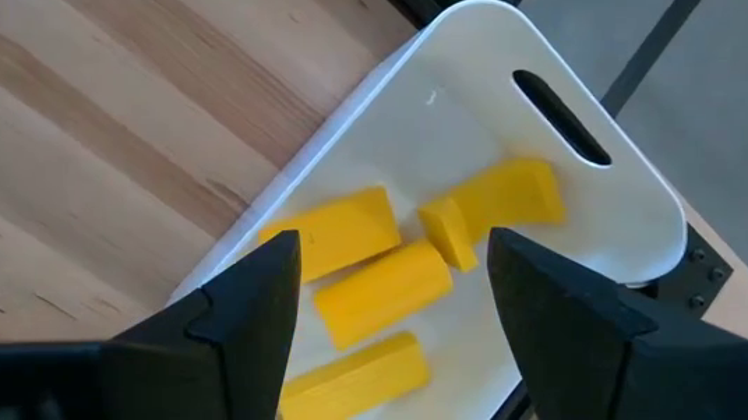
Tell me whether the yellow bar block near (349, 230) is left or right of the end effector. left
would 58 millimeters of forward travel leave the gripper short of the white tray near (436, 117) Yes
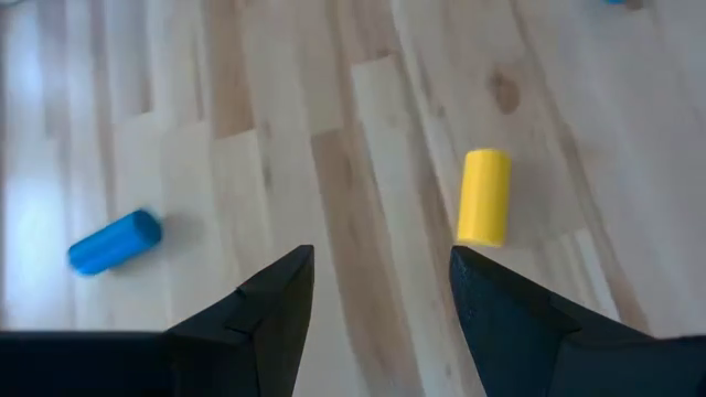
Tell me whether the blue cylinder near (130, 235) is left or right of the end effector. left
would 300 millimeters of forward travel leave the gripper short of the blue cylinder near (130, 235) No
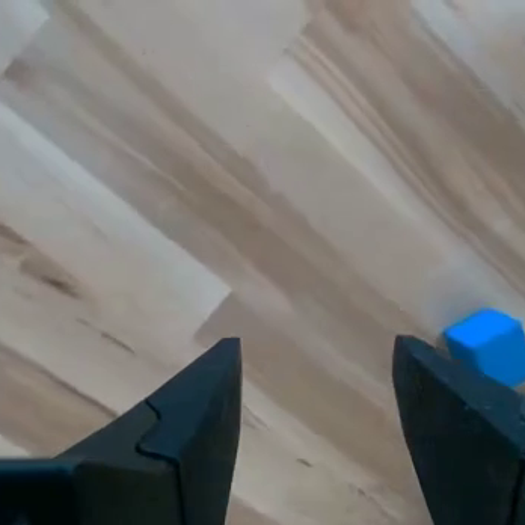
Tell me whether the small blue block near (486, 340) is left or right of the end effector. right
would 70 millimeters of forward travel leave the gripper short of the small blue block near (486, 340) Yes
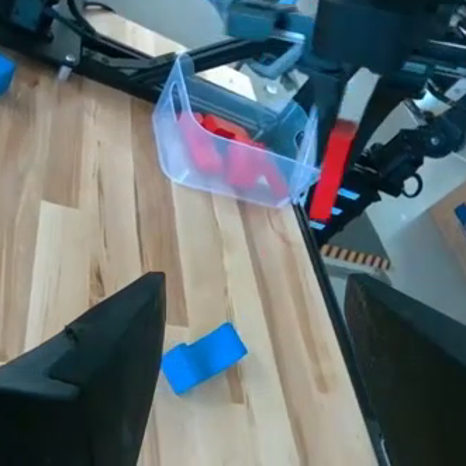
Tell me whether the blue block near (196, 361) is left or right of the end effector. left
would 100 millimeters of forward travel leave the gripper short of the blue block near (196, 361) Yes
